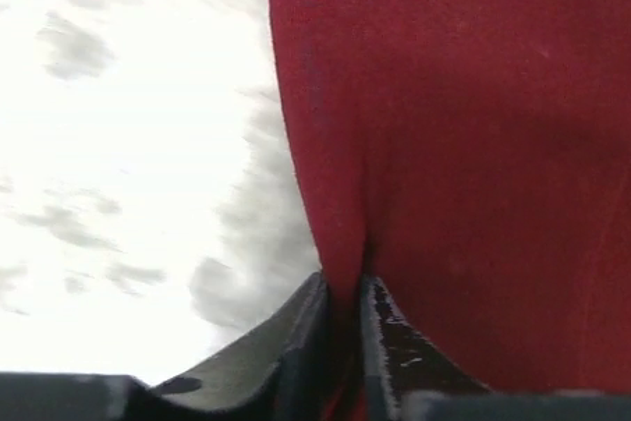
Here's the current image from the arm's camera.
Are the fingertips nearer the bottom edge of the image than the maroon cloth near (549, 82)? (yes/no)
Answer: yes
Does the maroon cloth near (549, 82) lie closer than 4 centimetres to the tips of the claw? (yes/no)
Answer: no
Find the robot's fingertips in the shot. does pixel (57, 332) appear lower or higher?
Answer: lower
